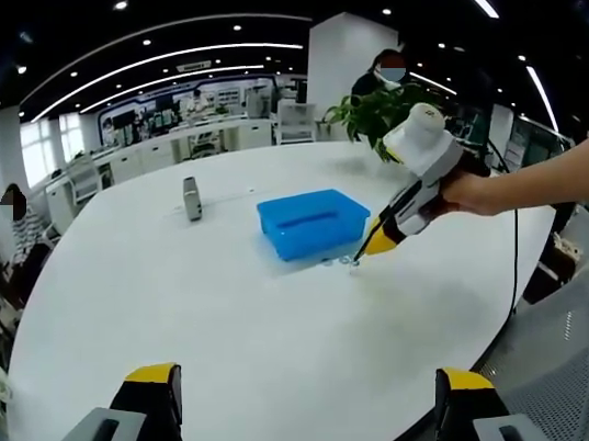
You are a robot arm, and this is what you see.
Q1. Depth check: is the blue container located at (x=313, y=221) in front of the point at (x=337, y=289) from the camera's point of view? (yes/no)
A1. No.

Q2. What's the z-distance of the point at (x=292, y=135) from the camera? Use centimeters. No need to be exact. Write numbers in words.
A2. Two hundred seventy-five centimetres.

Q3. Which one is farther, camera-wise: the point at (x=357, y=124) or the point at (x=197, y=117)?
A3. The point at (x=197, y=117).

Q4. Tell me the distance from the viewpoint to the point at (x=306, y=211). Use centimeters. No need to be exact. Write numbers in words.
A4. Forty-five centimetres.

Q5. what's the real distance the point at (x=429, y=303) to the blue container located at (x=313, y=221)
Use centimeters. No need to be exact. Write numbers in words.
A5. Twenty-six centimetres.

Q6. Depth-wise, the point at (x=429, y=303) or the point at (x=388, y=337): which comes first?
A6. The point at (x=388, y=337).

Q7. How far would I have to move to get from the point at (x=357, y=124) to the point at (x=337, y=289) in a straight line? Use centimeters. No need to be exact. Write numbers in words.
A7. Fifty-seven centimetres.

